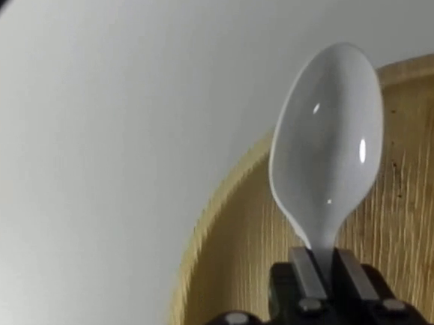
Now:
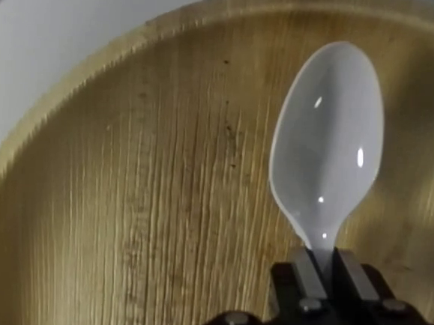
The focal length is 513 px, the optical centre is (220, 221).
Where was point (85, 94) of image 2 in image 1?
hidden
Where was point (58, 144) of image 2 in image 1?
[257, 186]
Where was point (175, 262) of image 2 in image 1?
hidden
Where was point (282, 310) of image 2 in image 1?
on the gripper
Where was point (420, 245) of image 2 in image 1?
out of view
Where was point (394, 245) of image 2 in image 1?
out of view
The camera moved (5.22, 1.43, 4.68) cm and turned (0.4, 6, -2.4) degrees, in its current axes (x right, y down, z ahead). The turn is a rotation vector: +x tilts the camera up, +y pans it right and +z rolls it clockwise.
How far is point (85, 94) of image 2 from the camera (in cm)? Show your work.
Match in image 1: hidden, so can't triangulate
Depth ≈ 18.2 cm
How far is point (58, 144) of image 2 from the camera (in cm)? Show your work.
Match in image 1: (257, 186)
Lens distortion: small
Without the rotation = (257, 186) rotated by (-0.4, -6, 2.4) degrees = (205, 190)
Disparity in x = 205 - 58 = 147 px
Pixels from centre = 205 - 220 = -15 px
Depth = (focal length * move right - pixels from centre * move ahead) / disparity = (513 * 5.22 - (-15) * 4.68) / 147 = (2677.86 - (-70.2)) / 147 = 2748.06 / 147 = 18.7 cm
